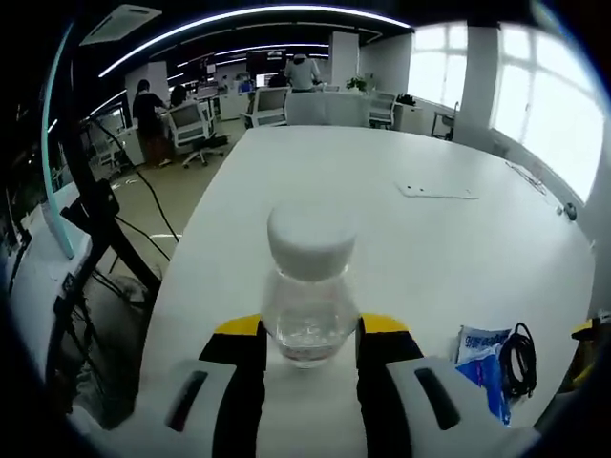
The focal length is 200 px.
**How about the white cap located at (310, 236), does it exceed 0.6 inches across?**
yes

